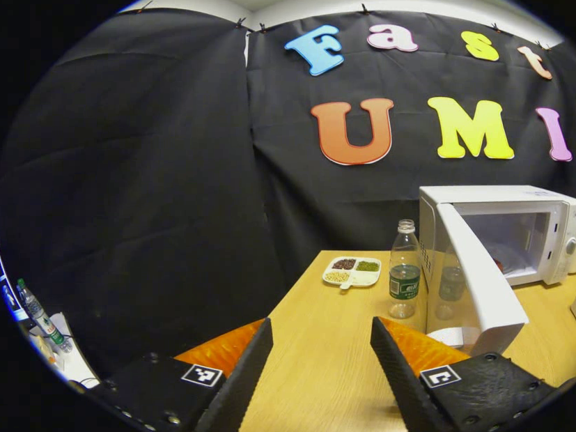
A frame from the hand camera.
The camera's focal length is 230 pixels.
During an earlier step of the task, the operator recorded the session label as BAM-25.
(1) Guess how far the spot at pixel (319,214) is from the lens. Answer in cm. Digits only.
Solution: 81
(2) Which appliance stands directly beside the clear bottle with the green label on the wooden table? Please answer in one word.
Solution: Microwave
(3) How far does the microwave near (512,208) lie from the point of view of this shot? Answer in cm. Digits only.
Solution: 25
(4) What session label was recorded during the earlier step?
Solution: The label was BAM-25.
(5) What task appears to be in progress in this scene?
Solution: A gripper appears to be working at a table with an open microwave, although the exact task is not clear.
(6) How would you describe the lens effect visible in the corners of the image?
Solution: The image has a wide-angle, fisheye appearance with dark, rounded corners.
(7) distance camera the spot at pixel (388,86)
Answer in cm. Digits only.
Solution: 65
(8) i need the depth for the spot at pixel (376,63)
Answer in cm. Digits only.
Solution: 64
